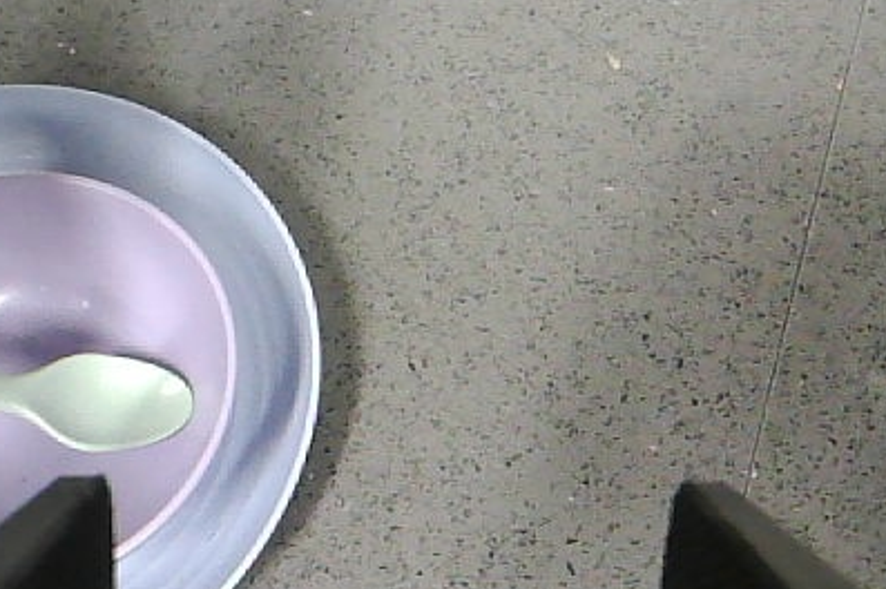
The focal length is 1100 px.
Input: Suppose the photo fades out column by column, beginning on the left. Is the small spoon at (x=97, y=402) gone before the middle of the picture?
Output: yes
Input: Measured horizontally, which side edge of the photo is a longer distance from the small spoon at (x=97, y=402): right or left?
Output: right
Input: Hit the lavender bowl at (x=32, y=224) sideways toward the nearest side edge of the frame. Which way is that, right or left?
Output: left
